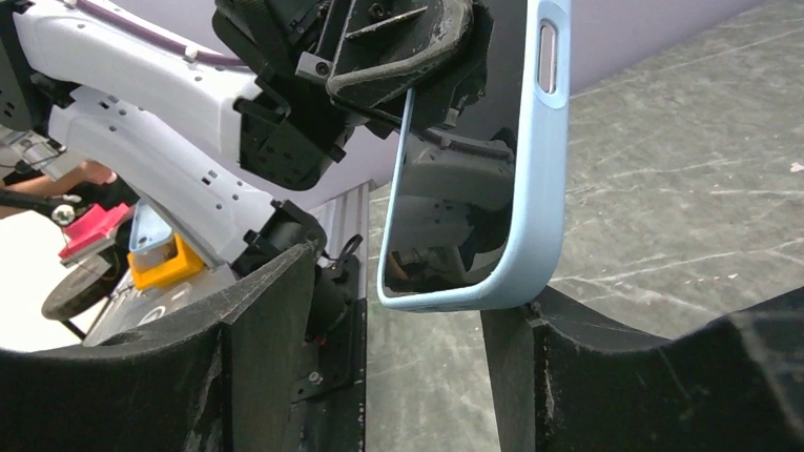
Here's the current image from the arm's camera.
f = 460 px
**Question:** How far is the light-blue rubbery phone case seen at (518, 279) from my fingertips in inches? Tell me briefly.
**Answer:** 2.7 inches in a straight line.

